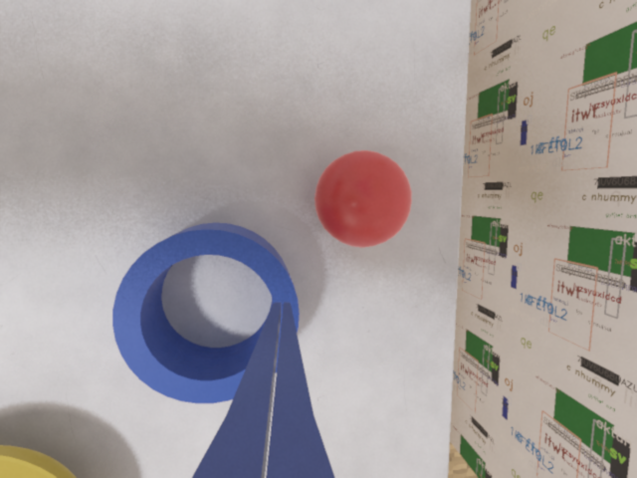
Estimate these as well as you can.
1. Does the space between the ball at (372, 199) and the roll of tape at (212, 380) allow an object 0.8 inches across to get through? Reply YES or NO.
YES
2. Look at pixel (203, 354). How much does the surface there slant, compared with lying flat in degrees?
90 deg
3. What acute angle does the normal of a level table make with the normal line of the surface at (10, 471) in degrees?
0 deg
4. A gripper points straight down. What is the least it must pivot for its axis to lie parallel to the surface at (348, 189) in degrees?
56 deg
